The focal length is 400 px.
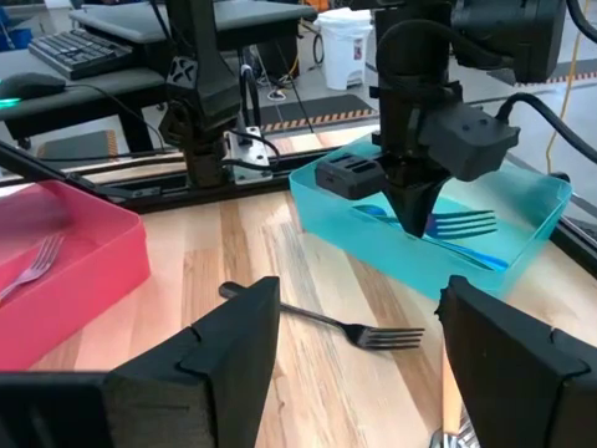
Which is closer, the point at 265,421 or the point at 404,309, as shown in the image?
the point at 265,421

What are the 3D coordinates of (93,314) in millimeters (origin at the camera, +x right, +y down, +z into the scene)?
(-196, 87, 396)

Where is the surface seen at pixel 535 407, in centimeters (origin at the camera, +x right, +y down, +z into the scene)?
(3.8, 2.9, 6.1)

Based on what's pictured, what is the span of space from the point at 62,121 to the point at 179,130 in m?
0.431

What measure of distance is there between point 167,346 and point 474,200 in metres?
0.491

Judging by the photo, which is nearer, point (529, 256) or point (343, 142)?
point (529, 256)

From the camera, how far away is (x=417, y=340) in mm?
343

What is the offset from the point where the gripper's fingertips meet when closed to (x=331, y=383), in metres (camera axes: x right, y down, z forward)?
(0.010, 0.108, 0.210)

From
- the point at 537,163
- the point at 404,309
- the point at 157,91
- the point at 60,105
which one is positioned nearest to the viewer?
the point at 404,309

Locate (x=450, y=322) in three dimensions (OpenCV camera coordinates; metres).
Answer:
(0.036, 0.023, 0.093)

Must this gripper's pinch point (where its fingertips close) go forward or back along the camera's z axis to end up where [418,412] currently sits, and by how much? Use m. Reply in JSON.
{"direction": "forward", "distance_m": 0.182}

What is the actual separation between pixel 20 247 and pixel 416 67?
0.473m

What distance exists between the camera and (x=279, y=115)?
322.7cm

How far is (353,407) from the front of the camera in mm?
299

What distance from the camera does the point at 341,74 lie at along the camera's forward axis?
141.71 inches

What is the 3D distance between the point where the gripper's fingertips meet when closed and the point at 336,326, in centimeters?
26.8

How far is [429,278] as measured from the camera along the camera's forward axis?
368mm

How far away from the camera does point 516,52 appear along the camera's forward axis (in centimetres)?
25.6

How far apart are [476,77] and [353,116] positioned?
1.752 m

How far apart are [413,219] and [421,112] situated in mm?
105

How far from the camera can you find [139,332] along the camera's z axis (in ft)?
1.252

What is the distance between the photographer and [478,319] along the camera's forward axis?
7.8cm

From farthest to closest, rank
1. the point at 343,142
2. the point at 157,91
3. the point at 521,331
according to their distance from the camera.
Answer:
the point at 157,91 → the point at 343,142 → the point at 521,331

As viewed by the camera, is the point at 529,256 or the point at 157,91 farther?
the point at 157,91

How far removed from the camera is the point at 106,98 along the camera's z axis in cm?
82.2

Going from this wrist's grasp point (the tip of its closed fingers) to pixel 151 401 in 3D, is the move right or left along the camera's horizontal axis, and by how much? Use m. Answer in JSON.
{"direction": "left", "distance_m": 0.033}
